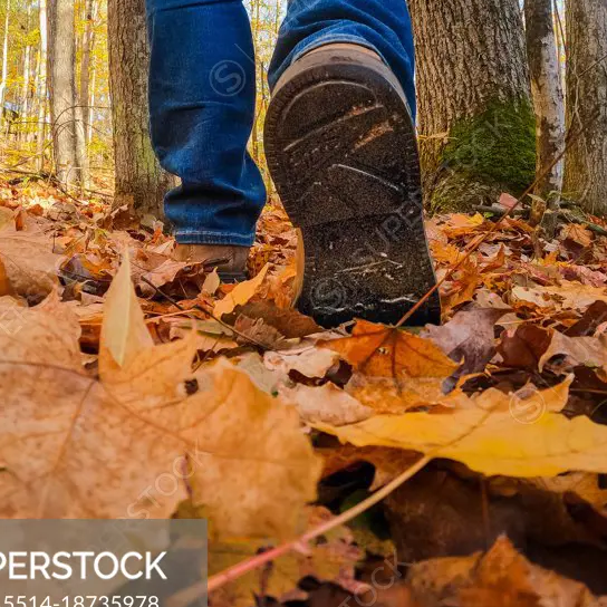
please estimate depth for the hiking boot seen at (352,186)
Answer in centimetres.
97 centimetres

